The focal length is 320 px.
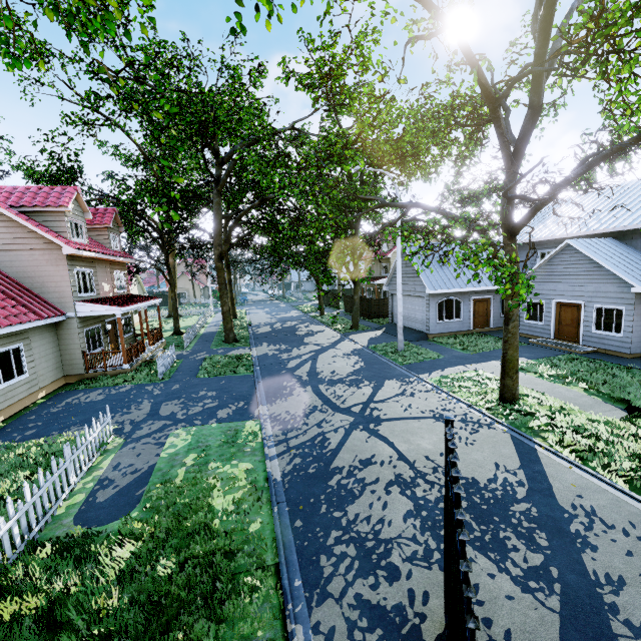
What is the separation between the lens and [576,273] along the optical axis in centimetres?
1656

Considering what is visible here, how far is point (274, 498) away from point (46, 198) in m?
17.3

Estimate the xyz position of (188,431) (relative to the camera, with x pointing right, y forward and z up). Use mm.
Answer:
(-4167, 10141, -3502)

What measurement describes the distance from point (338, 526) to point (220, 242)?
66.1ft

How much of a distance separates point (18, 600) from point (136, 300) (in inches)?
659

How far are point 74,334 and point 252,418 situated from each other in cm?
1077

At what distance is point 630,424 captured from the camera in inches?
346

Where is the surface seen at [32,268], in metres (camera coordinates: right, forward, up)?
(-13.18, 14.67, 2.36)

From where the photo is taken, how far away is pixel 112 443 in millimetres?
9555

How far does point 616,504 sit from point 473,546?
333 cm

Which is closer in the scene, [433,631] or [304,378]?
[433,631]

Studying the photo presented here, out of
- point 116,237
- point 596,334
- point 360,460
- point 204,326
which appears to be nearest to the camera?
point 360,460

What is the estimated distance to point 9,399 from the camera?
11.9m

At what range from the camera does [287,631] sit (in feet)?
14.4

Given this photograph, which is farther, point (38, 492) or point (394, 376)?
point (394, 376)

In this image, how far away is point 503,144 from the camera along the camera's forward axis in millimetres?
9242

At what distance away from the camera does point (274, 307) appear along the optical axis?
4991 cm

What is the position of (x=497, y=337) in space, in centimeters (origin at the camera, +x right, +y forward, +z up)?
(1128, 2045, -105)

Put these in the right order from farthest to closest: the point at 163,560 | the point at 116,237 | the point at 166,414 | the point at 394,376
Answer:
the point at 116,237, the point at 394,376, the point at 166,414, the point at 163,560

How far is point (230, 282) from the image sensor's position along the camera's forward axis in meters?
38.3

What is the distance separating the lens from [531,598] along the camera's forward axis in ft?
15.1

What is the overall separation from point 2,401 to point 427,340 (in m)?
21.0

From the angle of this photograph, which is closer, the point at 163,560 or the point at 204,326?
the point at 163,560
